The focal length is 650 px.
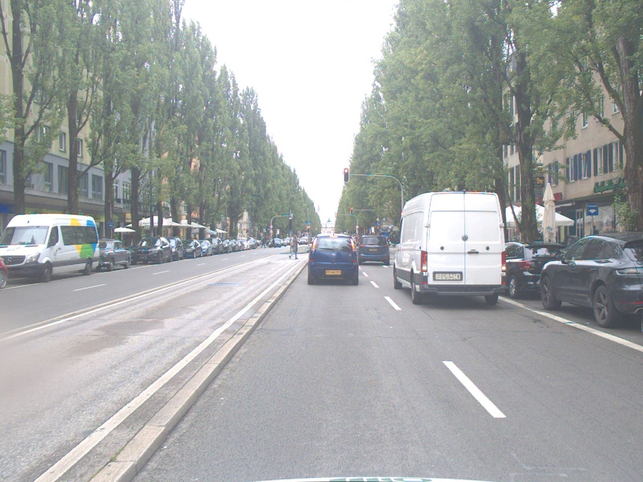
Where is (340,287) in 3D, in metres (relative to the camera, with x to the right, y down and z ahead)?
(0.58, 1.35, 19.66)

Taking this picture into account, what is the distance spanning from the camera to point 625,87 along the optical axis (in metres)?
20.8

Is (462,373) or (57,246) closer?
(462,373)

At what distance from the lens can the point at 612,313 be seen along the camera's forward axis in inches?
437

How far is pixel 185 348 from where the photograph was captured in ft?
27.6

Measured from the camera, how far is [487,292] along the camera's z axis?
14065 millimetres

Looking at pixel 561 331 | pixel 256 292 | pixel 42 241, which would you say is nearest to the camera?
pixel 561 331

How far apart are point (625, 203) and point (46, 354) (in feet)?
61.5

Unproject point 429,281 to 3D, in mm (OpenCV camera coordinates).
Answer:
(2368, 848, 14117)

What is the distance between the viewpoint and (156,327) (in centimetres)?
1031

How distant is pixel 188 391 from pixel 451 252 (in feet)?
29.7

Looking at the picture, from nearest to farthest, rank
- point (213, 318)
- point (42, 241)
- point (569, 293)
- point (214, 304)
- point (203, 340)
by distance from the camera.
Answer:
point (203, 340) < point (213, 318) < point (569, 293) < point (214, 304) < point (42, 241)

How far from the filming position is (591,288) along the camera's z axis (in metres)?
12.1

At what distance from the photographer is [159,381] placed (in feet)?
21.4

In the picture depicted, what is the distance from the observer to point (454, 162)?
125ft

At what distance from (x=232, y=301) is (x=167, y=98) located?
2071 inches

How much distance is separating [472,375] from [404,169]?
196 ft

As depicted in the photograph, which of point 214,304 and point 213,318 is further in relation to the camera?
point 214,304

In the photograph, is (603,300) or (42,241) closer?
(603,300)

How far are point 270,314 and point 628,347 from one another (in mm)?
6649

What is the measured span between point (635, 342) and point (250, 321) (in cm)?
611

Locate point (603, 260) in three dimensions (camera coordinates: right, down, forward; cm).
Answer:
(514, 33, 1163)

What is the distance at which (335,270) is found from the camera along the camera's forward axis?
819 inches
